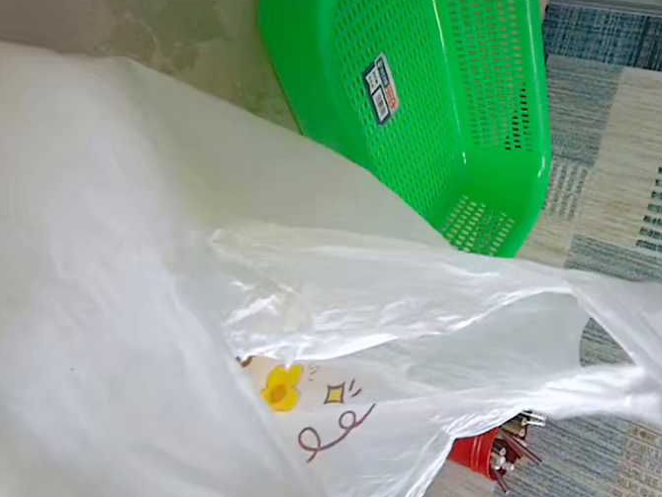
Prompt: camera to the spot at pixel (630, 44) distance pls
Tell me briefly.
Response: Roughly 837 mm from the viewpoint.

Prompt: Give me the depth of the spot at pixel (515, 231). Tell me briefly.
Response: Estimated at 717 mm.

Prompt: What's the z-distance of the spot at pixel (435, 2) from the camera? Tell me briefly.
Response: Approximately 649 mm.

Prompt: What's the camera depth reading for the spot at pixel (299, 15)? Tell me briefly.
Response: 451 mm from the camera.

